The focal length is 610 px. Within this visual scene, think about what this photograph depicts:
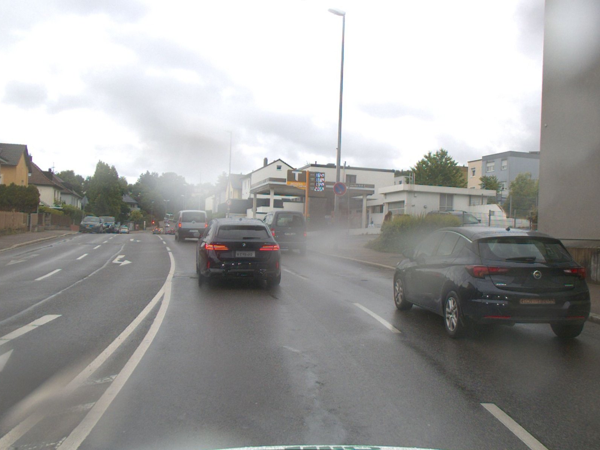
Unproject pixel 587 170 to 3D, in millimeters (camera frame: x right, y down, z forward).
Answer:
(7503, -1355, 15811)

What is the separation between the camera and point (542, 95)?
56.6ft

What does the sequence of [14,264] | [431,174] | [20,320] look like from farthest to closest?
[431,174] > [14,264] > [20,320]

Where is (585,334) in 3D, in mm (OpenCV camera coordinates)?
(3089, 1127, 6552)

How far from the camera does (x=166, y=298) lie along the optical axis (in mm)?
11533

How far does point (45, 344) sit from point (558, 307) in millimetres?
6112

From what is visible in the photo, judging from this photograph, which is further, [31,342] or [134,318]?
[134,318]

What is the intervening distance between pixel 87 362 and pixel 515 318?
4.86m

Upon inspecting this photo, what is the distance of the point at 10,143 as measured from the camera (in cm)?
7097

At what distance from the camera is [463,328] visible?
7781mm

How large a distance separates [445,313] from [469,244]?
1.09m

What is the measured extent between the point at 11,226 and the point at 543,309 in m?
35.3

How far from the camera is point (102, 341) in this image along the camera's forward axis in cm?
736

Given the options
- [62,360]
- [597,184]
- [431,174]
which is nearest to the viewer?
[62,360]

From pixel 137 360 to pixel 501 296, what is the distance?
424 centimetres

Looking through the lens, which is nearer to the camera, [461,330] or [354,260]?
[461,330]

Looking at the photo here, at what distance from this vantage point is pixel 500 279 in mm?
7259

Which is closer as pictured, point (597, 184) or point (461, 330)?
point (461, 330)

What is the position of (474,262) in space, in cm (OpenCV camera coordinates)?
(219, 45, 760)

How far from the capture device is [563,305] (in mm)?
7148

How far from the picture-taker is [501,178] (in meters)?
77.9

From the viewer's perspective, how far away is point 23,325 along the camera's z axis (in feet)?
27.7

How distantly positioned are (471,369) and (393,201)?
155ft
